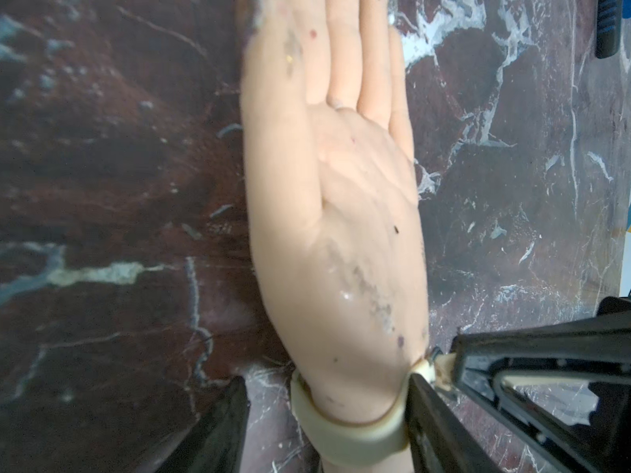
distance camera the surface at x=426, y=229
That's 0.153 m.

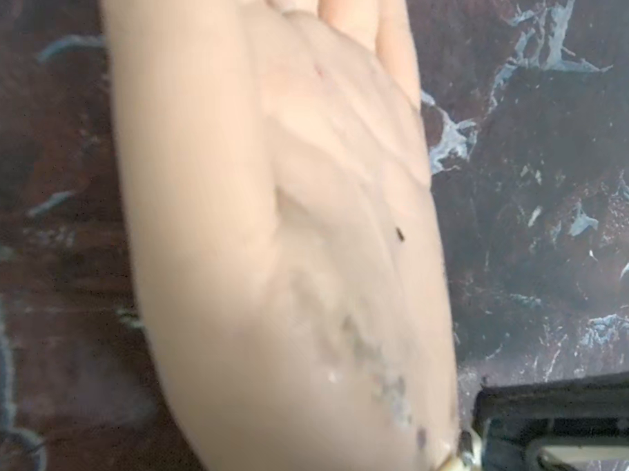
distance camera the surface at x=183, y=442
That's 0.101 m.

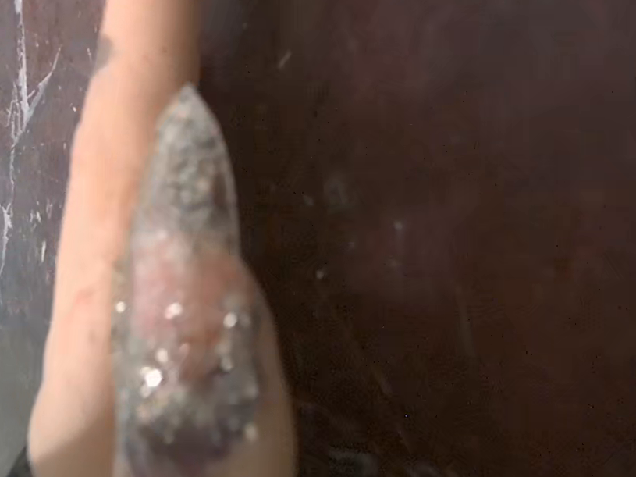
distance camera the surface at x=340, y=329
That's 0.101 m.

